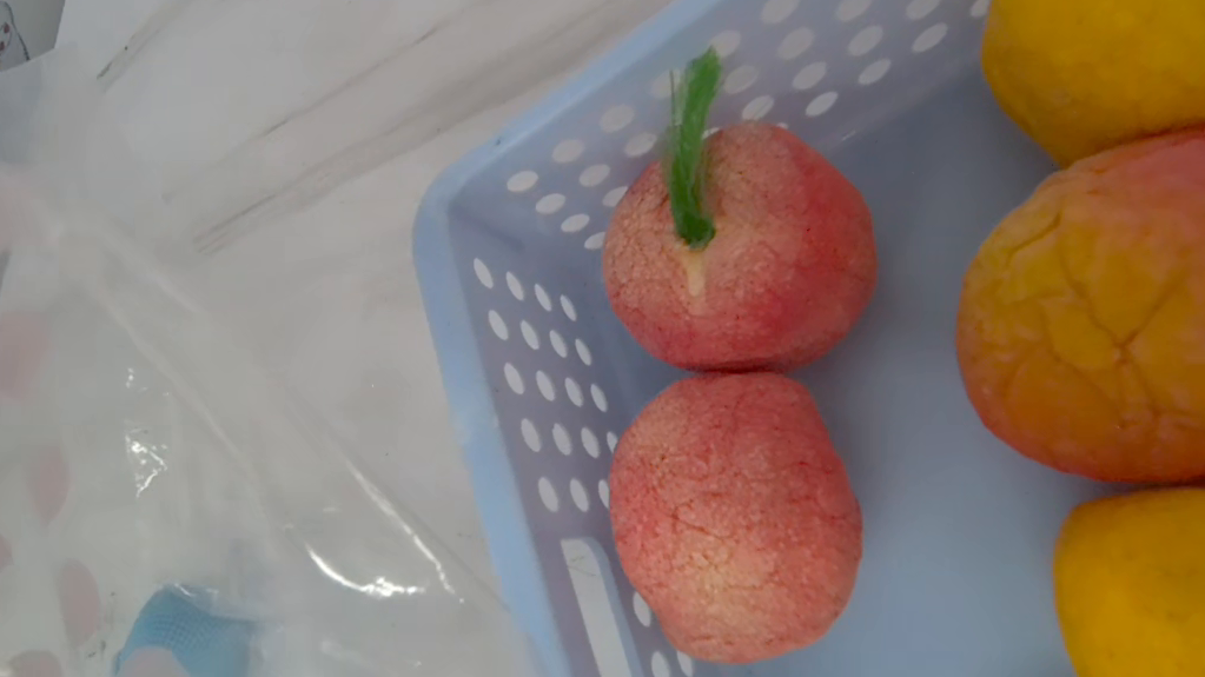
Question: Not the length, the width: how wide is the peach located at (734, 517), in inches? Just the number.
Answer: 2.1

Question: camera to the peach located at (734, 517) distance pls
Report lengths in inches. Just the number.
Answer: 6.8

